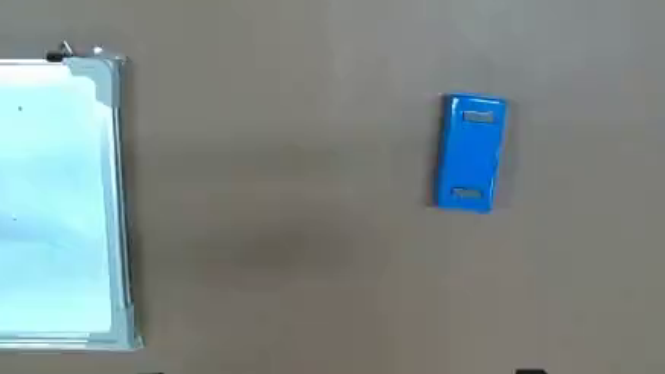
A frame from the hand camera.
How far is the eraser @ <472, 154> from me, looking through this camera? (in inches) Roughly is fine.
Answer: 22 inches
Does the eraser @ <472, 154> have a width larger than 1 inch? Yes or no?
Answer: Yes
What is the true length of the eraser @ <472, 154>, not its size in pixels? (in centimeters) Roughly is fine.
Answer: 11 centimeters
